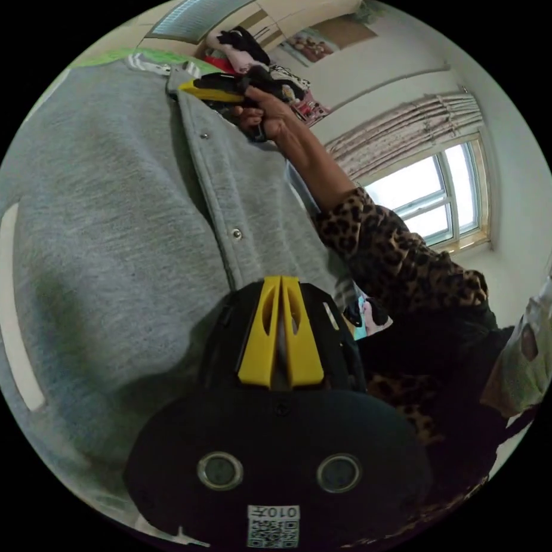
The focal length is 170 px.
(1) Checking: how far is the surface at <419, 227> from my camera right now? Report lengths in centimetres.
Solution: 237.3 centimetres.
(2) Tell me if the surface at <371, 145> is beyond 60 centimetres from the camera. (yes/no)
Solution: Yes.
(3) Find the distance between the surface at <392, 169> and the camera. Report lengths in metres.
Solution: 1.602 metres.
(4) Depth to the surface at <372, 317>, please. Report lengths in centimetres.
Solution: 176.8 centimetres.
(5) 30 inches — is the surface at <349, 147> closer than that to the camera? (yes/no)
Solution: No.
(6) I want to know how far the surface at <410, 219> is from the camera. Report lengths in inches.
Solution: 89.9 inches.
